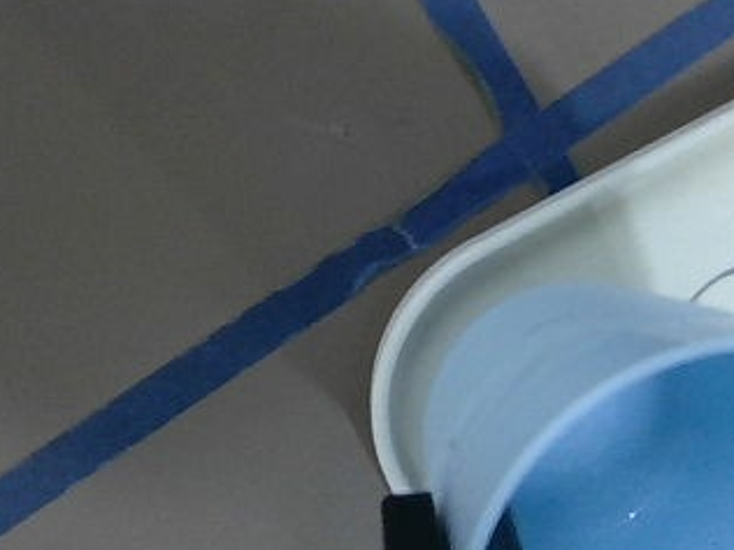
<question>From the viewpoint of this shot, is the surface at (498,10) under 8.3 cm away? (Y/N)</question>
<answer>N.</answer>
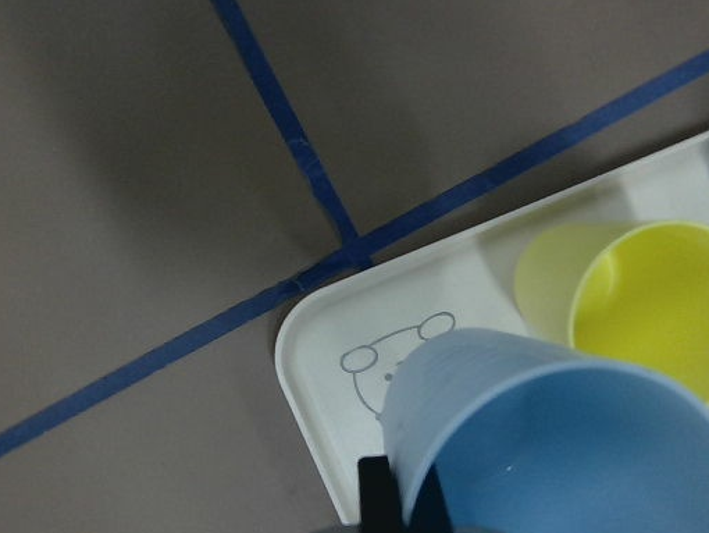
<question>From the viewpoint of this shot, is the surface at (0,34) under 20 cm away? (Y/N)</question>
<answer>N.</answer>
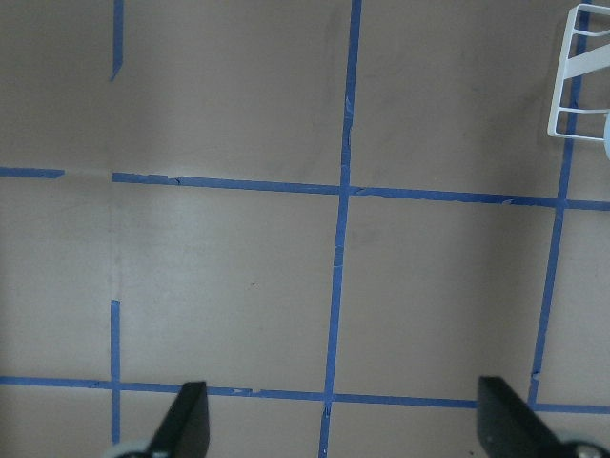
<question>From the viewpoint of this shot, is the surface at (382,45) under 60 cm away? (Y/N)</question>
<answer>Y.</answer>
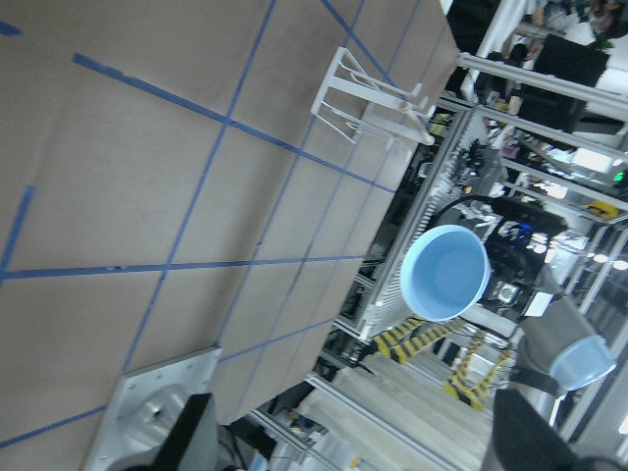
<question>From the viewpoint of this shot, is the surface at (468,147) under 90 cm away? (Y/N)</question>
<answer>N.</answer>
